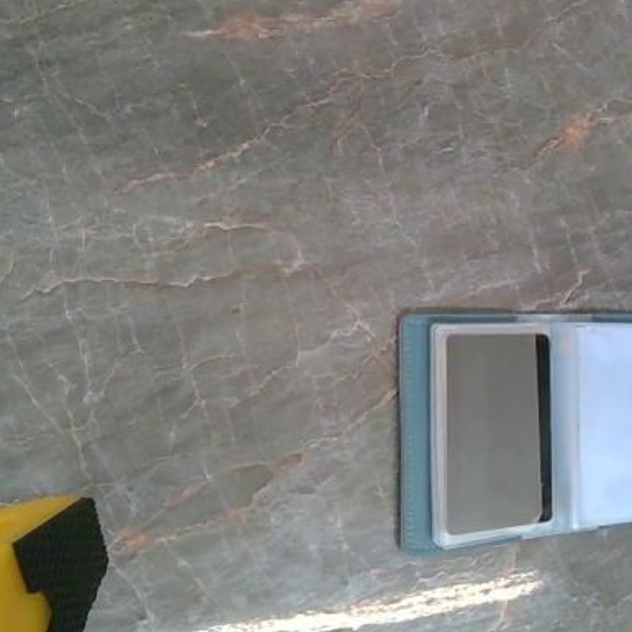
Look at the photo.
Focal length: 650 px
Question: How distant is the grey card from the gripper fingertips?
a) 6.3 centimeters b) 34.9 centimeters c) 19.7 centimeters d) 11.2 centimeters
Answer: c

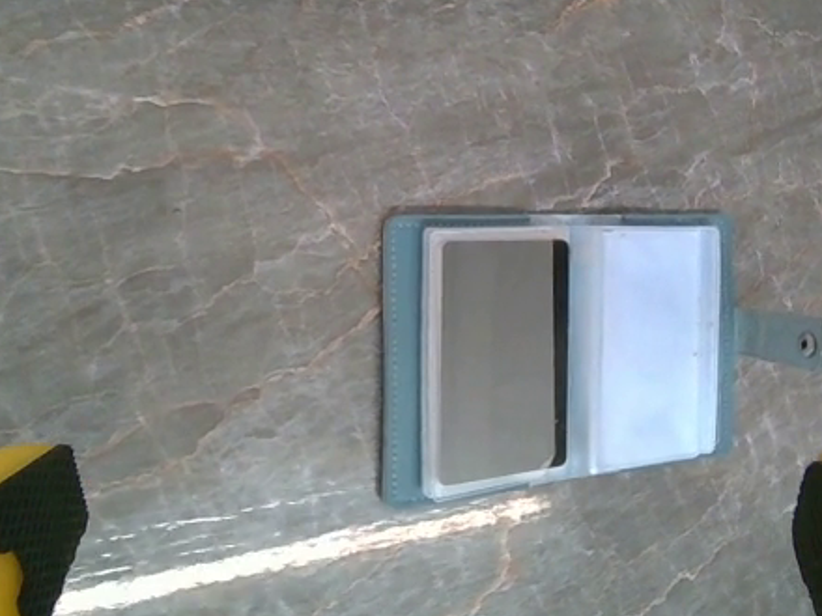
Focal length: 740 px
Question: How distant is the grey credit card at (492,361) from the gripper fingertips?
a) 17.5 centimeters b) 106.2 centimeters c) 31.9 centimeters d) 58.2 centimeters
Answer: a

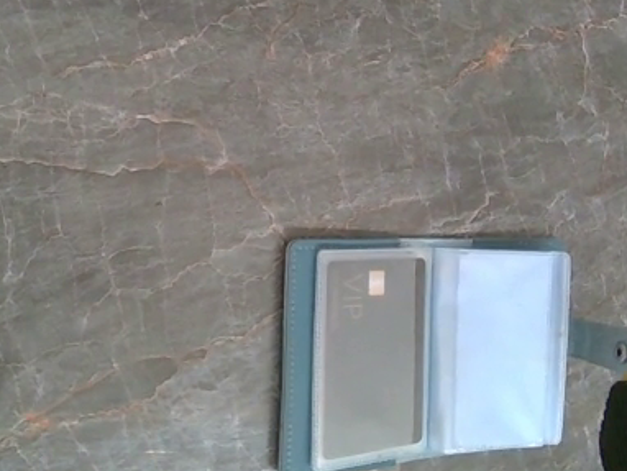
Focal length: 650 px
Question: How distant is the grey card from the gripper fingertips?
a) 20.5 centimeters b) 11.4 centimeters
Answer: a

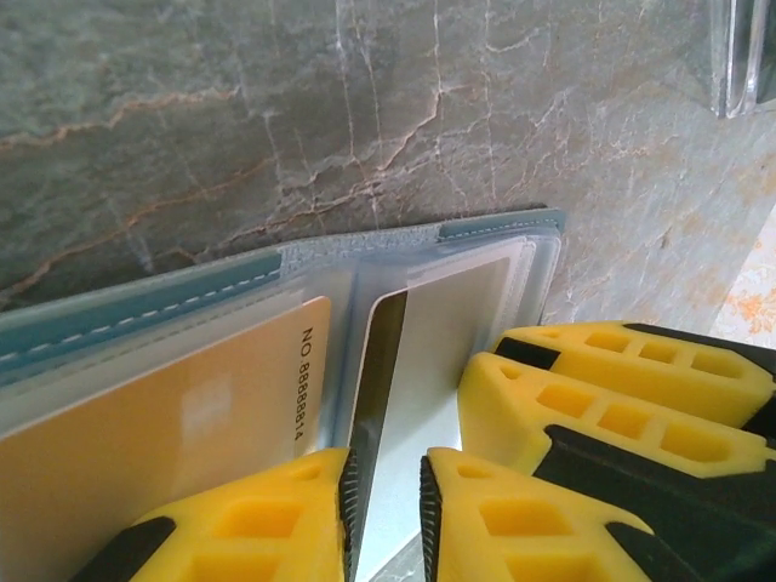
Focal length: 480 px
Question: How distant is the tan card at (159,424) from the gripper fingertips?
a) 2.5 centimeters b) 4.6 centimeters
Answer: b

